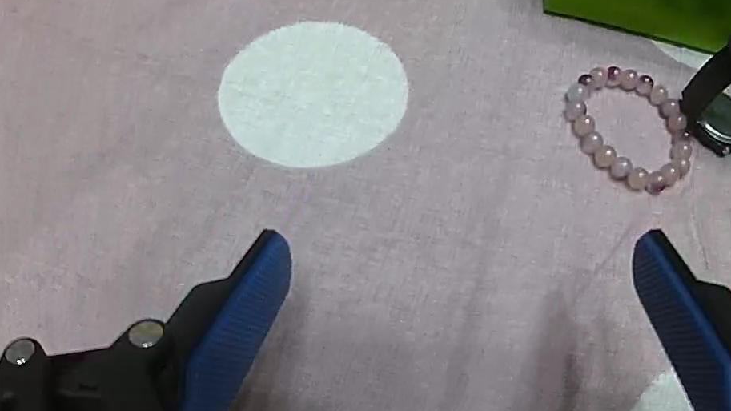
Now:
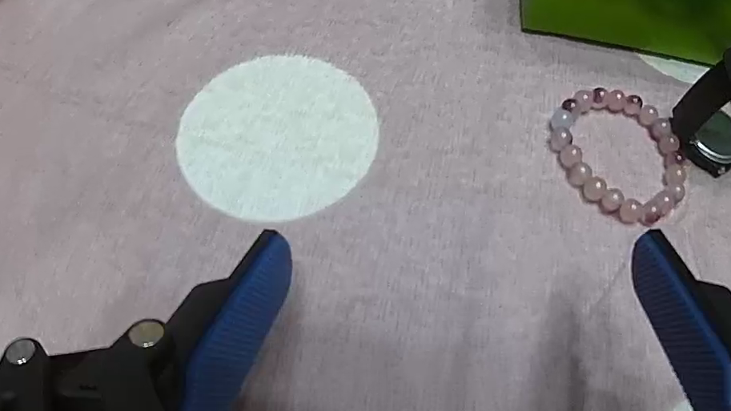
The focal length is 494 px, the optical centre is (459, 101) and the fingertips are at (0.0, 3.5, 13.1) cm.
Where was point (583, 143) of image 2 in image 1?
[596, 116]
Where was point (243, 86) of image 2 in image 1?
[282, 48]
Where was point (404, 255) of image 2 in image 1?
[425, 205]
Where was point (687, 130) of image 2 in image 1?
[694, 110]
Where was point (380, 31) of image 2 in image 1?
[411, 6]
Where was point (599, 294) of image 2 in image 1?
[605, 254]
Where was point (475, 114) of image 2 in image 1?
[496, 83]
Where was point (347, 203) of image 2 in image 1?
[374, 155]
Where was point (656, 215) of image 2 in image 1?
[662, 185]
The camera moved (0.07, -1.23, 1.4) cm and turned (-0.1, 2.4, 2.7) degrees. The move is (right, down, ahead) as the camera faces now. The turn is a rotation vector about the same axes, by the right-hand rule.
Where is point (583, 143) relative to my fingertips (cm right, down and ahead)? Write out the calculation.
Same point in image 1: (596, 116)
Lens distortion: small
Corrected for the turn = (596, 116) rotated by (0.1, -2.4, -2.7) degrees = (574, 109)
Parallax in y = 109 − 143 = -34 px
Pixels from centre = 109 − 101 = 8 px
Depth = (focal length × move down − pixels from centre × move ahead) / parallax = (494 × (-1.23) − 8 × 1.4) / (-34) = (-607.62 − 11.2) / (-34) = -618.82 / (-34) = 18.2 cm
Right of the camera = (x − centre x) × depth / focal length = (583 − 459) × 18.2 / 494 = 4.6 cm
Down from the camera = (y − centre y) × depth / focal length = (143 − 101) × 18.2 / 494 = 1.5 cm
Offset = (right, down, depth) − fingertips = (4.6, 1.5, 18.2) − (0.0, 3.5, 13.1) = (4.6, -2.0, 5.1) cm
Would the fingertips close on that exact spot? no
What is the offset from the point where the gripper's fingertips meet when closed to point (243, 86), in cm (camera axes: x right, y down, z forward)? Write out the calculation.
Same point in image 1: (282, 48)
Lens distortion: large, but it has little effect on this depth
Corrected for the turn = (282, 48) rotated by (0.1, -2.4, -2.7) degrees = (256, 55)
Parallax in y = 55 − 86 = -31 px
Pixels from centre = 55 − 101 = -46 px
Depth = (focal length × move down − pixels from centre × move ahead) / parallax = (494 × (-1.23) − (-46) × 1.4) / (-31) = (-607.62 − (-64.4)) / (-31) = -543.22 / (-31) = 17.5 cm
Right of the camera ≈ -8.2 cm
Down from the camera ≈ -0.5 cm
Offset = (right, down, depth) − fingertips = (-8.2, -0.5, 17.5) − (0.0, 3.5, 13.1) = (-8.2, -4.0, 4.4) cm
Would the fingertips close on that exact spot? no
